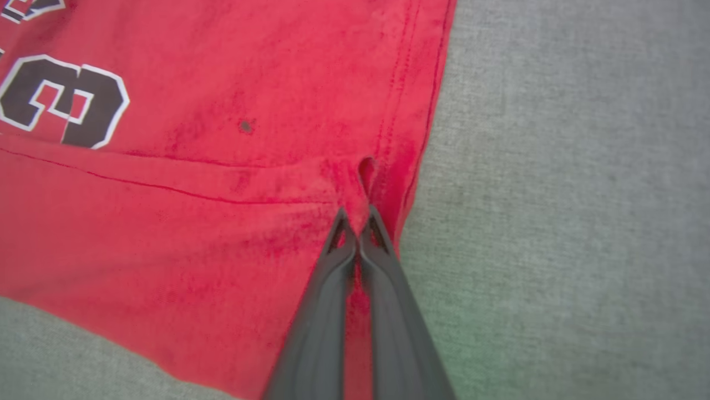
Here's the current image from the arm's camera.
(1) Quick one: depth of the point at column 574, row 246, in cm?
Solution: 10.3cm.
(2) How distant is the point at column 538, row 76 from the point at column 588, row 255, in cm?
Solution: 7.7cm.
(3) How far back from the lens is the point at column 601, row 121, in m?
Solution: 0.111m.
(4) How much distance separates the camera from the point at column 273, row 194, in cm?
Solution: 11.3cm.
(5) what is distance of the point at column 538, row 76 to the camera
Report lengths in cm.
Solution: 11.7cm.
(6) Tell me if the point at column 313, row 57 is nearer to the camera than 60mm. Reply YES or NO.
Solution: NO.
